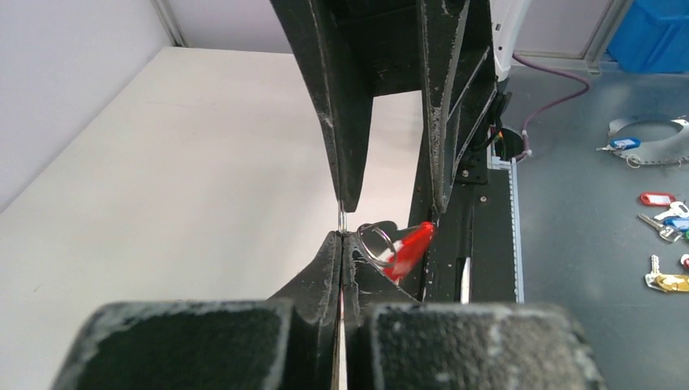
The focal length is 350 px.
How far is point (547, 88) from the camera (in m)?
0.701
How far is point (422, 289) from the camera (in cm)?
47.5
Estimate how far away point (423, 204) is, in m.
0.564
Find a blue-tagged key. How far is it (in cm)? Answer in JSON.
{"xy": [623, 144], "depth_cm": 58.8}
